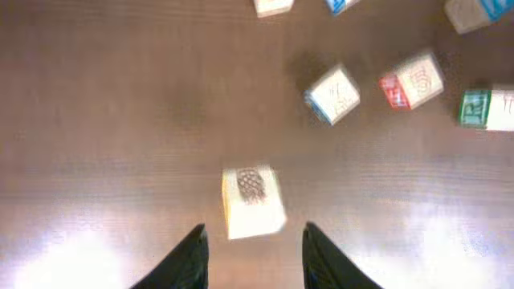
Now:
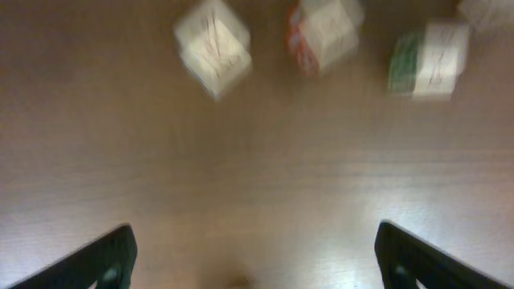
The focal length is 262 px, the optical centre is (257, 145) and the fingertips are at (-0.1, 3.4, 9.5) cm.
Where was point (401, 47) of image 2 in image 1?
[469, 97]
